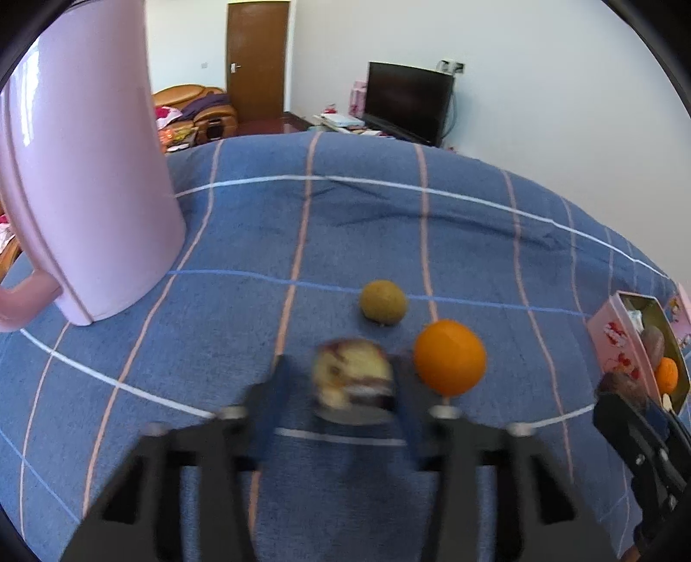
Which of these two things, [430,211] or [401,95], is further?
[401,95]

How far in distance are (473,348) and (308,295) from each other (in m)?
0.098

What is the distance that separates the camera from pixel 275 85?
2881 mm

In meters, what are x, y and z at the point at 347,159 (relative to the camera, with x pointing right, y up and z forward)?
(0.007, 0.107, 0.188)

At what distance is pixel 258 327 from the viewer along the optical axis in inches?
5.51

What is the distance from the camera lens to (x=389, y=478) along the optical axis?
0.313ft

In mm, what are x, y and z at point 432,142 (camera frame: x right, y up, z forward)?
(518, 842, 1214)

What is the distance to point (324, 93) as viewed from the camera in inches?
88.54

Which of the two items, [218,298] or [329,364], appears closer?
[329,364]

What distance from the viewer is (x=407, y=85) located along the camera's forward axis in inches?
45.58

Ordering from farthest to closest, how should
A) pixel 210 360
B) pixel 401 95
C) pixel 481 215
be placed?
pixel 401 95 > pixel 481 215 > pixel 210 360

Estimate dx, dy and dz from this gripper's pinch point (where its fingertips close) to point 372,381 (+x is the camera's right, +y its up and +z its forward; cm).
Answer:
(1.3, 0.3, -3.6)

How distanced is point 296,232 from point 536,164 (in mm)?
1262

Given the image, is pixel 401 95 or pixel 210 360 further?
pixel 401 95

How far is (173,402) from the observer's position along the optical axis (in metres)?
0.105

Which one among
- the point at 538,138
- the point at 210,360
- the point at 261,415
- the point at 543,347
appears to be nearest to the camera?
the point at 261,415

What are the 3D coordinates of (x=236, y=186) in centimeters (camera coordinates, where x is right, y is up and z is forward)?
(-8.5, 9.1, 19.6)

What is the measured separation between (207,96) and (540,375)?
361.3 centimetres

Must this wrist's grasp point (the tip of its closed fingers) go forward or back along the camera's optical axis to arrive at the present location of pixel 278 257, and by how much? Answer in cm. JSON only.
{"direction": "forward", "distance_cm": 4.6}

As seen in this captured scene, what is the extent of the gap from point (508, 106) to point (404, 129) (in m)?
0.680

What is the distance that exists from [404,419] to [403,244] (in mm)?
135

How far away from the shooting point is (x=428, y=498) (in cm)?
8.8

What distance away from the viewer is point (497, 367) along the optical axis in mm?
136

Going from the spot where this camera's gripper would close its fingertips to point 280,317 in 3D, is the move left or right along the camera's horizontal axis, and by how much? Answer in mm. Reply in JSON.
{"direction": "left", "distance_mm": 32}

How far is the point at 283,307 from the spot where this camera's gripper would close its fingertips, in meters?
0.046

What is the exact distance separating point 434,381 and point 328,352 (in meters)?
0.051

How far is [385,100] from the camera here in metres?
1.367
